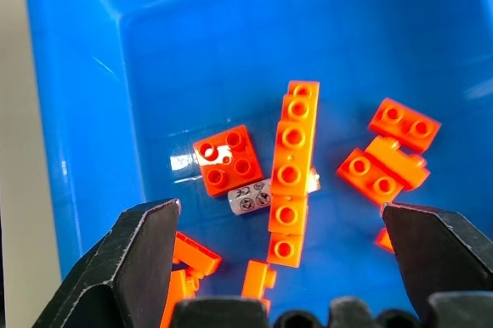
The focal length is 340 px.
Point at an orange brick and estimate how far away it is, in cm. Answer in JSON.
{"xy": [227, 161], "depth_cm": 17.8}
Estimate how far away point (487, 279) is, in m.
0.061
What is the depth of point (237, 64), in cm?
19.1
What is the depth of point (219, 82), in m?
0.191
